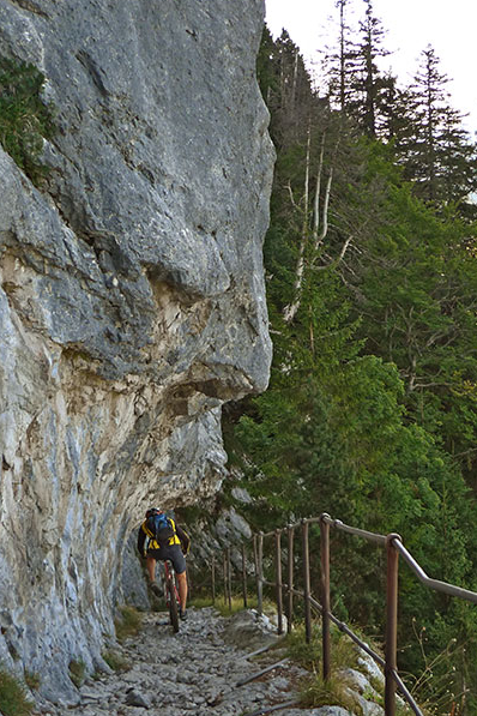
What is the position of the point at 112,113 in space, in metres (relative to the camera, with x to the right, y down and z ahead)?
(-1.38, -2.67, 8.51)

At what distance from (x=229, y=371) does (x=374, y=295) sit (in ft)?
57.3

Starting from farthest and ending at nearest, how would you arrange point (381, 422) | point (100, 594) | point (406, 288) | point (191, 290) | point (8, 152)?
point (406, 288) > point (381, 422) > point (100, 594) > point (191, 290) > point (8, 152)

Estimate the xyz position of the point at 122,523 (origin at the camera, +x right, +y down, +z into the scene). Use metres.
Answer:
(-2.26, 3.23, 15.31)

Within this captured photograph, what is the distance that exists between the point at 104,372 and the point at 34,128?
113 inches

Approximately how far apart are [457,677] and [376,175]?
70.4 ft

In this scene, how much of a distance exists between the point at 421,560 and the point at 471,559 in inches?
134

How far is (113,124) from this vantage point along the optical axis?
8531 millimetres

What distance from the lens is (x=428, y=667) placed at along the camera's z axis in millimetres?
4577

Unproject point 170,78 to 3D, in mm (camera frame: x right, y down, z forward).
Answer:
(-857, -3535, 9860)

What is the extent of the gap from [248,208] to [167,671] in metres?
6.66

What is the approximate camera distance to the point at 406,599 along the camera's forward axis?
1728cm

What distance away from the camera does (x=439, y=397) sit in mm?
28462

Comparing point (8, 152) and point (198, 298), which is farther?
point (198, 298)

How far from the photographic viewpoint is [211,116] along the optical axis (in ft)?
35.0

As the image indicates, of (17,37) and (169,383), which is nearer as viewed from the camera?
(17,37)

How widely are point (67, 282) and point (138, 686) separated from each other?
4.02m

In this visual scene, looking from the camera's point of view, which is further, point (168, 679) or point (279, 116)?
point (279, 116)

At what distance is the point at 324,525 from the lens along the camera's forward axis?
5335mm

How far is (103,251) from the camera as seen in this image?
27.4 feet

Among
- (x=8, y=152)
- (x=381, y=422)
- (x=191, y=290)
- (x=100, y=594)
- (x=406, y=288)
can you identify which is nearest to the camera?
(x=8, y=152)

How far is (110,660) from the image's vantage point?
891 cm

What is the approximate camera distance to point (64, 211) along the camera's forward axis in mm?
7907
